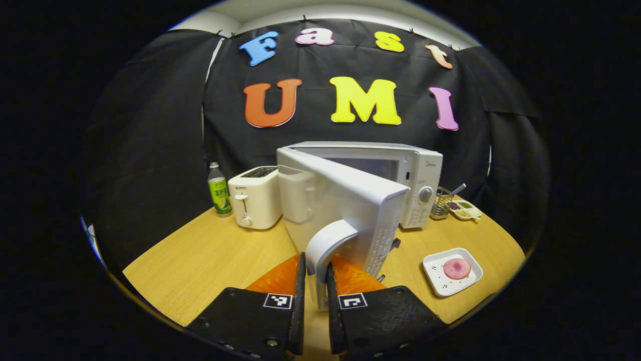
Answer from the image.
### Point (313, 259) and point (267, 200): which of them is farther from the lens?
Point (267, 200).

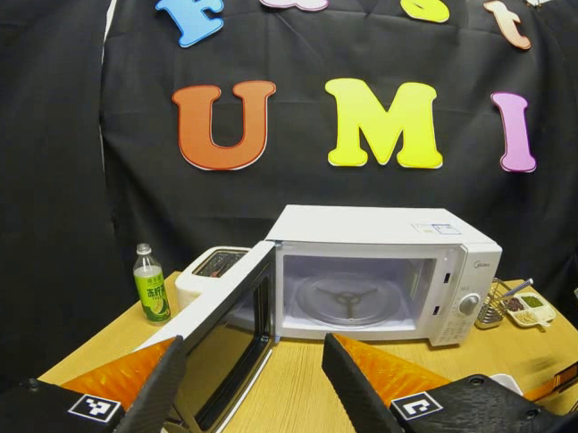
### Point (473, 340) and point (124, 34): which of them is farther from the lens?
Point (124, 34).

